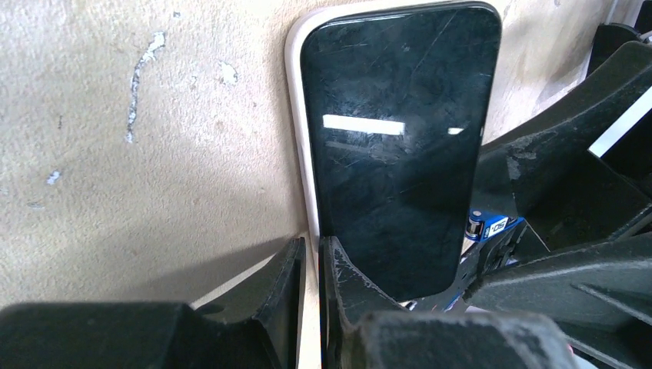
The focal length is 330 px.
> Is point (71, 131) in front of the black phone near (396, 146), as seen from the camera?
yes
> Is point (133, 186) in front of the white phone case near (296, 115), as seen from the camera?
yes
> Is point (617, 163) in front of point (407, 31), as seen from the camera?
no
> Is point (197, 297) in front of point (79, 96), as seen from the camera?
no
